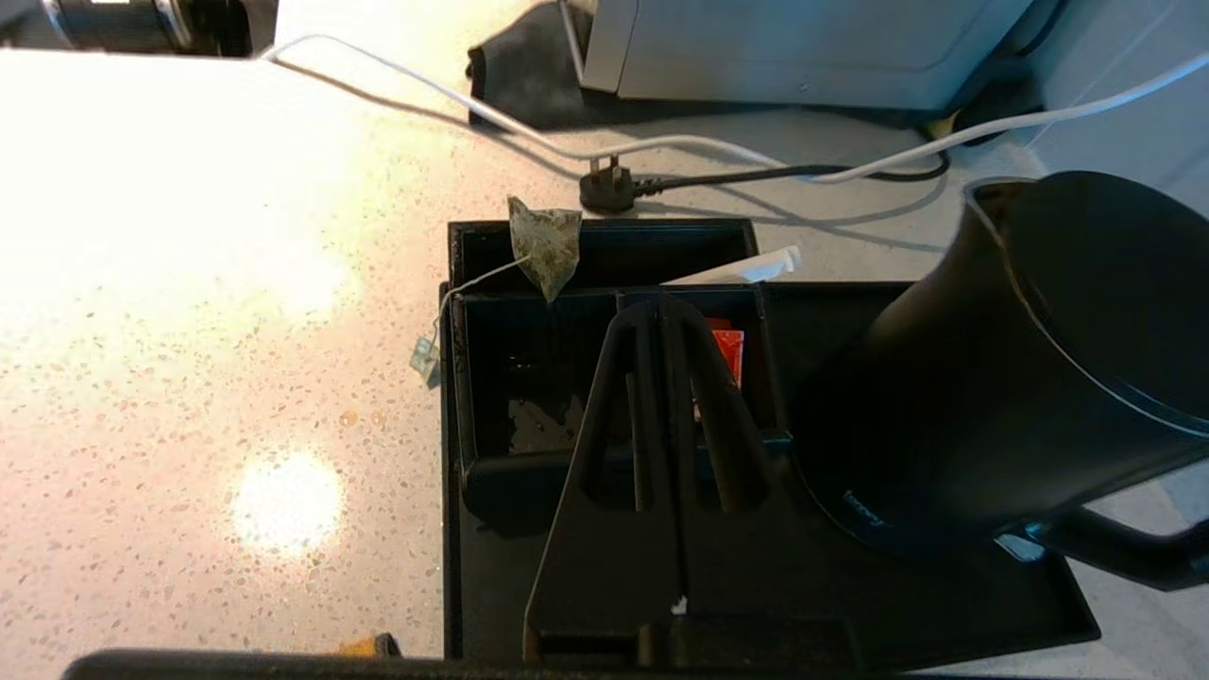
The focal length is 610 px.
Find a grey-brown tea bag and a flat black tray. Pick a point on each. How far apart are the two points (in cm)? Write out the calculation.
Grey-brown tea bag: at (544, 246), depth ≈ 27.2 cm
Flat black tray: at (945, 604), depth ≈ 33.9 cm
Gap in the image plane ≈ 28.8 cm
Depth gap = 33.9 - 27.2 = 6.7 cm
Straight-line distance = sqrt(gap in the image plane^2 + depth gap^2) = sqrt(28.8^2 + 6.7^2) = 29.6 cm
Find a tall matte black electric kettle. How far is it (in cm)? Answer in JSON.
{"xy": [1021, 378], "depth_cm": 22.2}
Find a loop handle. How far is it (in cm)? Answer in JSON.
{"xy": [1123, 552], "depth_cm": 29.6}
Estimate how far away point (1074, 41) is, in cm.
48.0
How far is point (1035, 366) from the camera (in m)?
0.216
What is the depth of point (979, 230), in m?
0.233
